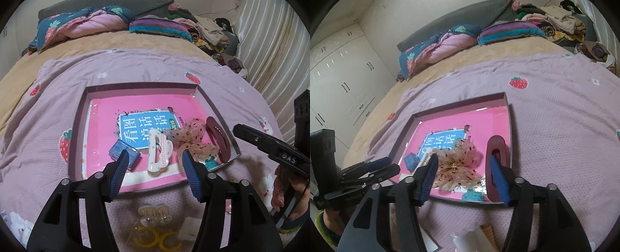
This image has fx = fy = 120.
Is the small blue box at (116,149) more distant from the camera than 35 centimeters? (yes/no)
no
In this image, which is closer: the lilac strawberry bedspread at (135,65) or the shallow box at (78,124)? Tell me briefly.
Looks like the shallow box.
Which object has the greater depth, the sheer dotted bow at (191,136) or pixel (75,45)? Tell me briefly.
pixel (75,45)
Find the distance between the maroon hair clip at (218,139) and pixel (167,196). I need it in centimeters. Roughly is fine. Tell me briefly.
About 15 centimeters, straight-line.
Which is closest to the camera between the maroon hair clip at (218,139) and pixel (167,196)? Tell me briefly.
Looks like pixel (167,196).
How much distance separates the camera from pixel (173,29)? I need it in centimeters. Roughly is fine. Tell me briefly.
The camera is 83 centimeters from pixel (173,29).
